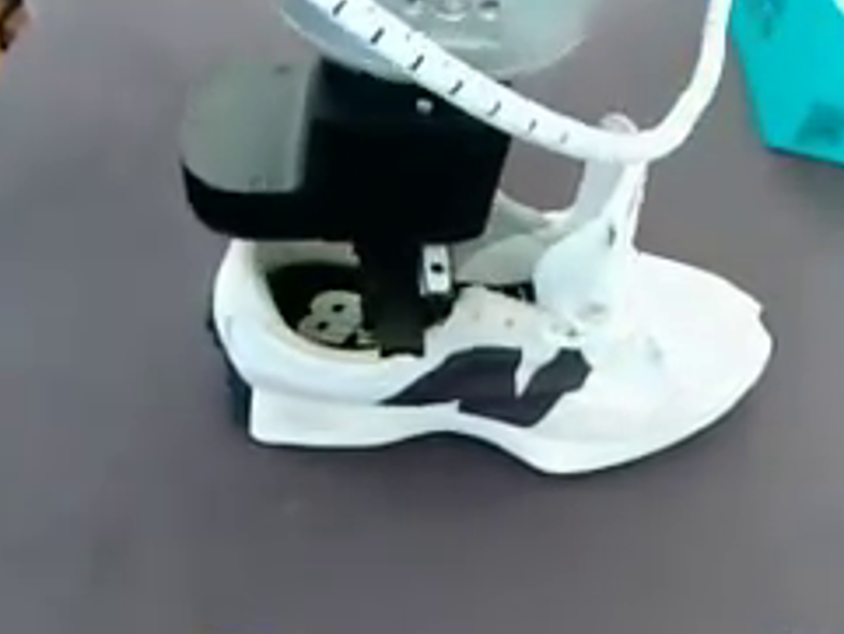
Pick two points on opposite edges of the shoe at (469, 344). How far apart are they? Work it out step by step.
Actual span: about 26.2 cm
Endpoints: (245, 391), (736, 290)
Span in the image = sqrt((736 - 245)^2 + (391 - 290)^2) = 501 px
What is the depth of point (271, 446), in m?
0.372
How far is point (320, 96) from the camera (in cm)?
20.6
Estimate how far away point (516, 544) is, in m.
0.370
